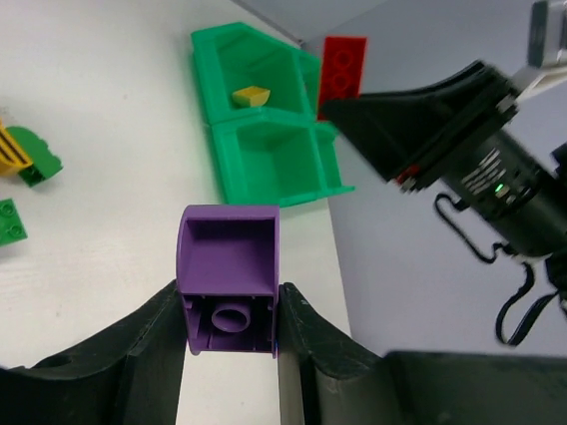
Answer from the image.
Question: If a cover slid in from the right edge of the image, would the red lego at pixel column 343, row 52 be hidden after or before the purple brick at pixel column 226, row 243?
Answer: Before.

Question: If a card slides sideways across the lens and the purple brick at pixel column 226, row 243 is still visible after the red lego at pixel column 343, row 52 is hidden, which side did the card come from, left or right?
Answer: Right.

Question: Sorting objects by depth in ascending order, with depth measured from the camera, which comes first, the red lego at pixel column 343, row 52 or the purple brick at pixel column 226, row 243?
Answer: The purple brick.

